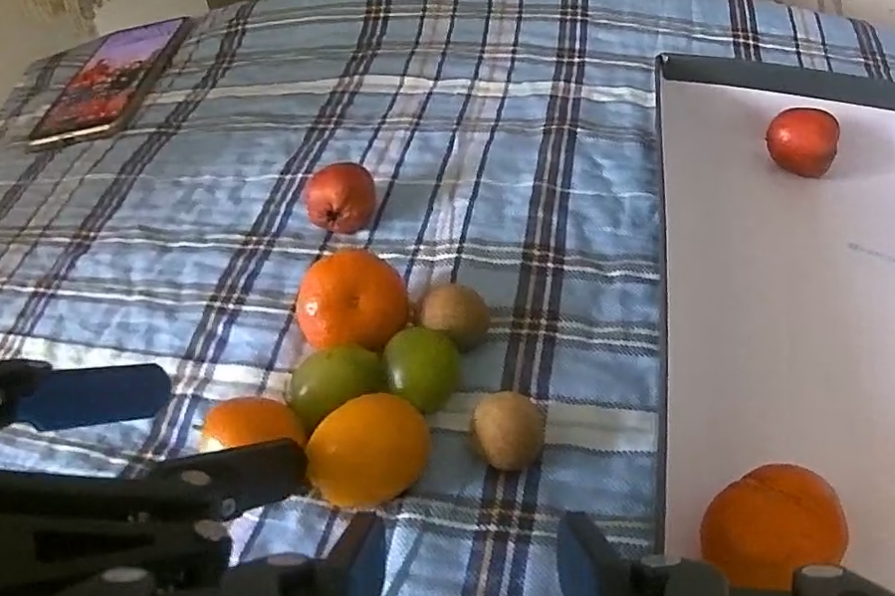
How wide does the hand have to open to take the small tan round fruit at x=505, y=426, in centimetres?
2.3 cm.

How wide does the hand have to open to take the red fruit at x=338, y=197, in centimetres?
3.1 cm.

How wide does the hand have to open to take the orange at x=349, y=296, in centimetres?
4.0 cm.

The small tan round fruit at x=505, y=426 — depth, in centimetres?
22.2 cm.

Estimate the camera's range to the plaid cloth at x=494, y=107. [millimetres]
379 mm.

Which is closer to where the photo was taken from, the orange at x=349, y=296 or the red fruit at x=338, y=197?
The orange.

